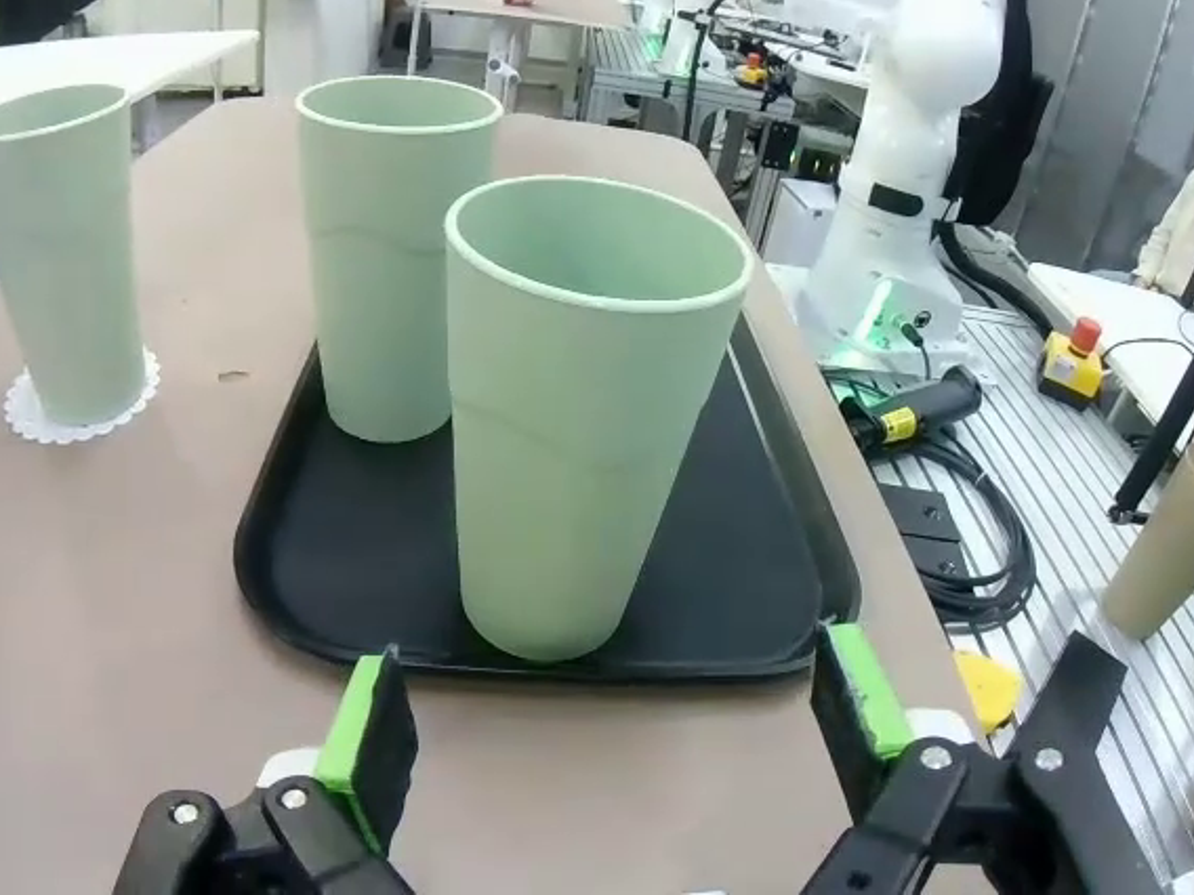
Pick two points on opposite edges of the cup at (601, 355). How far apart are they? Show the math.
Actual span ~ 16.4 cm
Opposite edges: (601, 181), (601, 646)
Apparent span = 646 - 181 = 465 px
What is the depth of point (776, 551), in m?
0.340
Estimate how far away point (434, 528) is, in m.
0.315
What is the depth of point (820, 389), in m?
0.469
